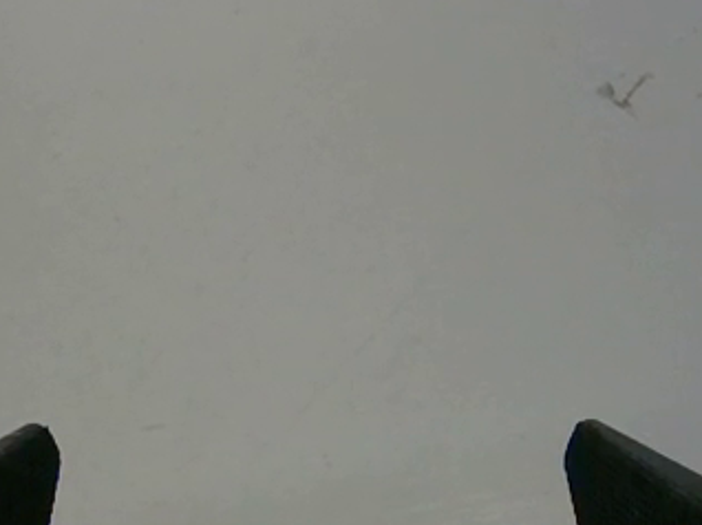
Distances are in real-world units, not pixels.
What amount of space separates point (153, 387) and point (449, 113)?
24.8cm

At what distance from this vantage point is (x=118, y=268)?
524mm

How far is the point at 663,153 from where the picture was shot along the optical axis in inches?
20.50

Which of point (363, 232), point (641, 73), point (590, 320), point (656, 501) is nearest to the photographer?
point (656, 501)

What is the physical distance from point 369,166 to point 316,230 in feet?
0.18

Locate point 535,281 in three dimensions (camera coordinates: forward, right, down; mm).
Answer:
(486, 102, 11)

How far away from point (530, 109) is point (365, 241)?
0.14 metres

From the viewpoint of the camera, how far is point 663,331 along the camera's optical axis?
462 millimetres

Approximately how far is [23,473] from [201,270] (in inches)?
15.18

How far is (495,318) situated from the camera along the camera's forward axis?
1.564 ft

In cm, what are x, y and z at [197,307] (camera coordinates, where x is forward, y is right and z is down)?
(50.2, -8.9, 2.7)

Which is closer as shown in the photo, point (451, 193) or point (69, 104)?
point (451, 193)

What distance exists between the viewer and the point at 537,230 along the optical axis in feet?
1.65

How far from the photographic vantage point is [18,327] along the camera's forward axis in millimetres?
510

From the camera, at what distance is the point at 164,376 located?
18.97 inches

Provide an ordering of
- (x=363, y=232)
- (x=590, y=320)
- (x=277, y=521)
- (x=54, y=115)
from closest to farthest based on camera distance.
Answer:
(x=277, y=521)
(x=590, y=320)
(x=363, y=232)
(x=54, y=115)

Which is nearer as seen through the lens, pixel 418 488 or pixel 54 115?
pixel 418 488

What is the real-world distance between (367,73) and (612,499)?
0.48 meters

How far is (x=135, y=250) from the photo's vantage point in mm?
529

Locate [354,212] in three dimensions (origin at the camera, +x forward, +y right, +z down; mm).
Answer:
(524, 1, -29)

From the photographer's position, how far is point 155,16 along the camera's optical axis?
0.64 meters

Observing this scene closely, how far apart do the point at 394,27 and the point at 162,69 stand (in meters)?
0.16

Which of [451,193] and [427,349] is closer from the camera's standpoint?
[427,349]
